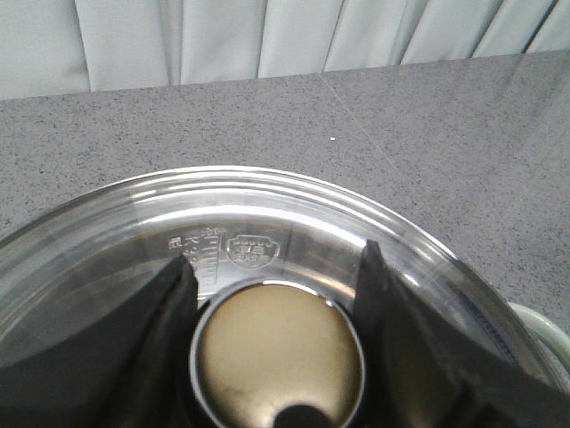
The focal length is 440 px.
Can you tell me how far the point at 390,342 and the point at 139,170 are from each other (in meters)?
0.343

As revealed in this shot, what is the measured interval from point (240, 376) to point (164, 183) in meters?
0.117

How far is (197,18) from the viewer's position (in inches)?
17.78

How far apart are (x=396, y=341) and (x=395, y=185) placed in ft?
1.194

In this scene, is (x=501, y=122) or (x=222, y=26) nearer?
(x=222, y=26)

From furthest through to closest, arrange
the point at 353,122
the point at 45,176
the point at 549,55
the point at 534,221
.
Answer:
the point at 549,55 > the point at 353,122 > the point at 534,221 > the point at 45,176

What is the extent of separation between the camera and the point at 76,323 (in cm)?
16.6

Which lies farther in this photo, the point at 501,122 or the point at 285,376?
the point at 501,122

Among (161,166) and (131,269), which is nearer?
(131,269)

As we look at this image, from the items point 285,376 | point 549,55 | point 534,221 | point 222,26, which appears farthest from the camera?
point 549,55

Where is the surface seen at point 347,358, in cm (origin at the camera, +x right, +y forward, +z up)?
(1.4, 9.7, -3.6)

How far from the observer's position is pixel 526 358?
0.165m

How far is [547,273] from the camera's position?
0.393 meters

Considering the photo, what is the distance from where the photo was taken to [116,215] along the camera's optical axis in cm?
18.2

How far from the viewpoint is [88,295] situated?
172 millimetres

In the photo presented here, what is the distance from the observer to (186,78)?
0.500m

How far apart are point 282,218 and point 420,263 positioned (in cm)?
6.5

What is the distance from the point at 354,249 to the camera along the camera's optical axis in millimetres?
203

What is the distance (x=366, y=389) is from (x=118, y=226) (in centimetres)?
12.7

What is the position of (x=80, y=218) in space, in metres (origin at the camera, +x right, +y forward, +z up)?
(-0.082, 0.175, -0.010)

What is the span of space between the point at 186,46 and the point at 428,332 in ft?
1.470

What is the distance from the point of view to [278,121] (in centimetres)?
48.4

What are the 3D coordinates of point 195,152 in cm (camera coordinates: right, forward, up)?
(-8.8, 42.7, 4.1)
